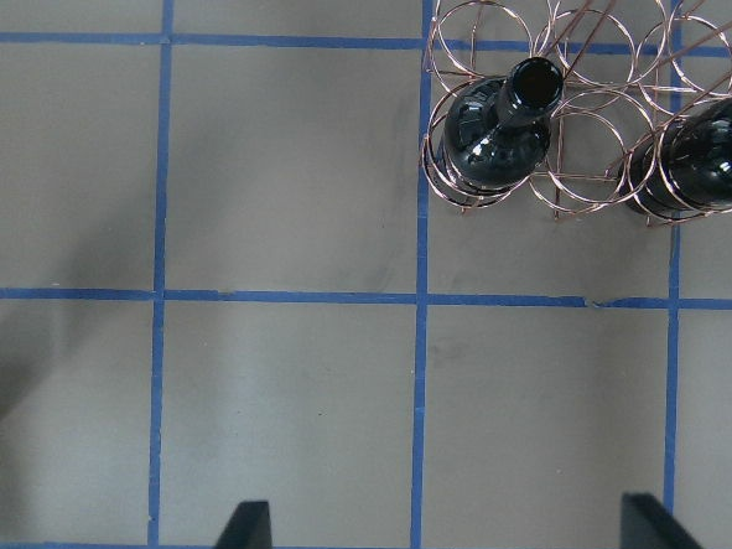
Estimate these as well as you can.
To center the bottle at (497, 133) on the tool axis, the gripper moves 5 centimeters to the right and 14 centimeters up.
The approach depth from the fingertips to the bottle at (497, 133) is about 20 centimeters.
